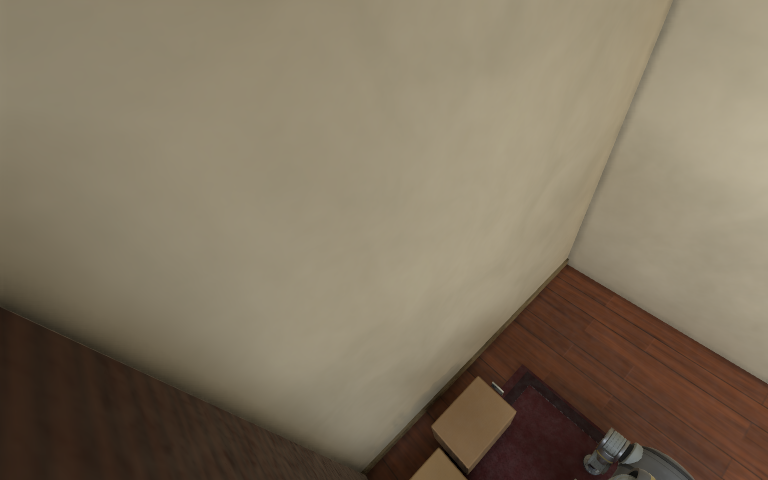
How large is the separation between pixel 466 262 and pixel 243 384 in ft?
2.991

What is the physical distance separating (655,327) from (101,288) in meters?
2.960

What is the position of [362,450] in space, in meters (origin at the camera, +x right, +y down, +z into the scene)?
(-0.114, 1.120, 1.847)

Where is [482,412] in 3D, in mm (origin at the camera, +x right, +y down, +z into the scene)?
(545, 954, 1920)

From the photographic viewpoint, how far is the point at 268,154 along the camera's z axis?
0.582 meters

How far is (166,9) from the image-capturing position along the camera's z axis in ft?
1.315

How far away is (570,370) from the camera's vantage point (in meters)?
2.279

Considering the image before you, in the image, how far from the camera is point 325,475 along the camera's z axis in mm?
1256

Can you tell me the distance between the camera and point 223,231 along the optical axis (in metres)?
0.603

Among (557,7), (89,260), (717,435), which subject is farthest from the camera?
(717,435)

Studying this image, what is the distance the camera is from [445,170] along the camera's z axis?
95.4cm

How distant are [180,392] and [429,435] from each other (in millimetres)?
1881

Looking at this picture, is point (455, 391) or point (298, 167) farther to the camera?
point (455, 391)

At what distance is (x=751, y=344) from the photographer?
1983 mm

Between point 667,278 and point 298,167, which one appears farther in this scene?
point 667,278

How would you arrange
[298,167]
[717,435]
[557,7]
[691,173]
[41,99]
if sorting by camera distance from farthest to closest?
[717,435]
[691,173]
[557,7]
[298,167]
[41,99]

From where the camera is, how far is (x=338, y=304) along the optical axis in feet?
3.144

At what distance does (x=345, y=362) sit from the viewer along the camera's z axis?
46.16 inches

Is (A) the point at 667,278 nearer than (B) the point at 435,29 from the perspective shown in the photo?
No

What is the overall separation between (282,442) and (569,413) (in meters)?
1.828

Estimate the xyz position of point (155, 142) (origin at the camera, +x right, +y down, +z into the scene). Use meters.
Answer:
(-0.306, -0.130, 0.464)

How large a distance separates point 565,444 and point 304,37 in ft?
7.963

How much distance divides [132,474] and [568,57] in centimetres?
137.9
